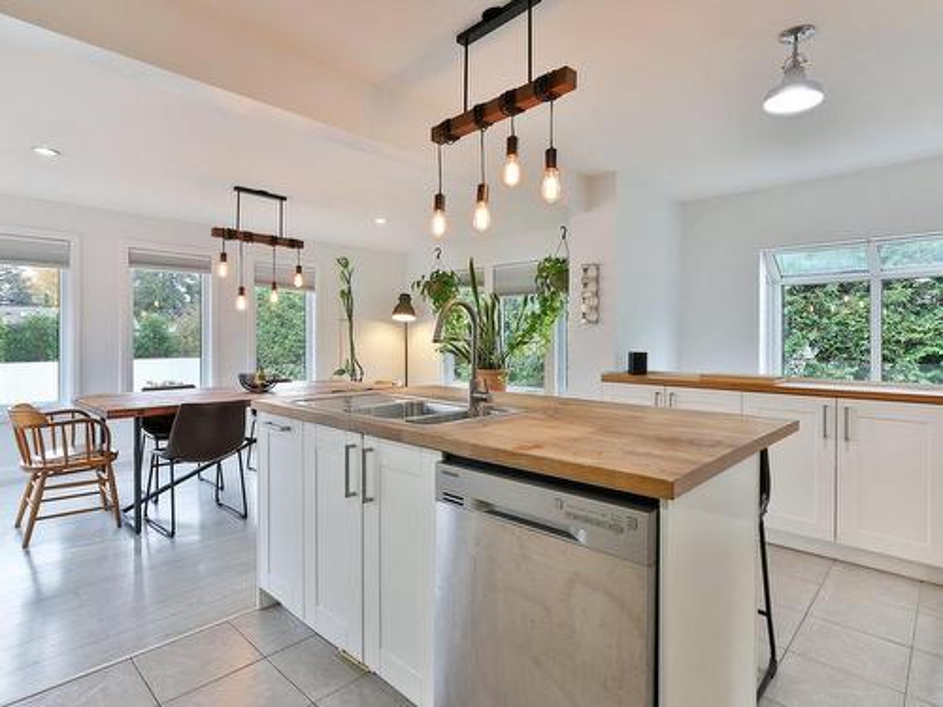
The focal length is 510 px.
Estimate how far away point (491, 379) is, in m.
3.703
